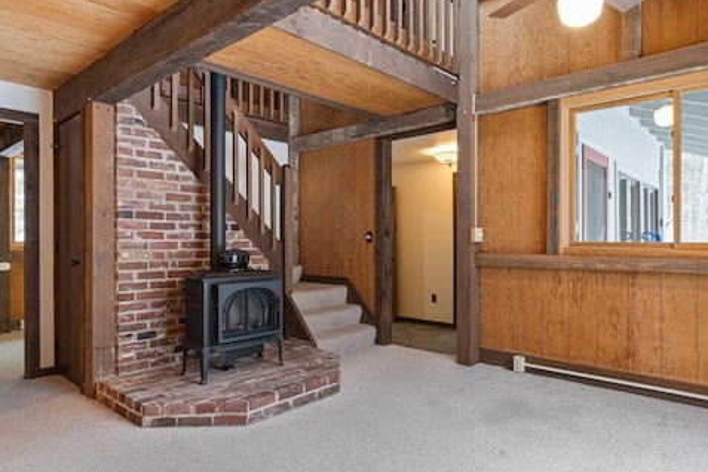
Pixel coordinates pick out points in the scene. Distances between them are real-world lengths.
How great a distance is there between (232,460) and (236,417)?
1.52 feet

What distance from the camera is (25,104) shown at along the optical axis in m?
3.86

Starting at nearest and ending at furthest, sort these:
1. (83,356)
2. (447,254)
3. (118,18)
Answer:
(118,18)
(83,356)
(447,254)

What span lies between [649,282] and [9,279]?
6.95 m

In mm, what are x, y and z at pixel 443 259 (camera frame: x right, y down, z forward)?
(1218, 316, 6329)

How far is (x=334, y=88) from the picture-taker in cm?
398

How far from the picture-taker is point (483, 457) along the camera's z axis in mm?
2312

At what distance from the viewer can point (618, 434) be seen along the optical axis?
8.48 ft

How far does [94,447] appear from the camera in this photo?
2.53m

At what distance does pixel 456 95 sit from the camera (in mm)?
4228

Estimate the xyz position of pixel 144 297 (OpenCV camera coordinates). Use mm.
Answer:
(-1518, 453, 3518)

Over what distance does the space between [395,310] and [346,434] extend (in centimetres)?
424

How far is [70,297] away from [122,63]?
184cm

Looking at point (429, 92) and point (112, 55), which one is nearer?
point (112, 55)

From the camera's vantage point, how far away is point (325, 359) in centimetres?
361

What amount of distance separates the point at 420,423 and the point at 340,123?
3.53 metres

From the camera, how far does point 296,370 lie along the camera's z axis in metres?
3.36

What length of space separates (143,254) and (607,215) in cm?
370

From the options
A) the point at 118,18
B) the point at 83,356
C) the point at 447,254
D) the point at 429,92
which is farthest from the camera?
the point at 447,254

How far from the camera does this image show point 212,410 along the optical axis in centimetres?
278

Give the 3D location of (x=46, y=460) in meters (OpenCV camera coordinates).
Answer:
(-1.51, 1.11, 2.38)

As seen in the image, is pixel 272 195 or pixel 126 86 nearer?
pixel 126 86

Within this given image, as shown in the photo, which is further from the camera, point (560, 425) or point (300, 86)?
point (300, 86)
